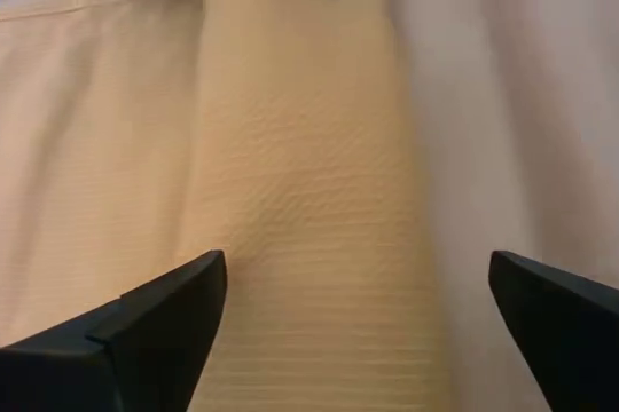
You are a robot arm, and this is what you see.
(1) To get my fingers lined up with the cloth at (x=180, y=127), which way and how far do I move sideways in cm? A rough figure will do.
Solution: left: 8
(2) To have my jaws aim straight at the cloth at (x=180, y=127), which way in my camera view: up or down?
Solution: up
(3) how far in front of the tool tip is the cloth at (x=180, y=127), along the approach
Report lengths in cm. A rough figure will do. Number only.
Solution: 8
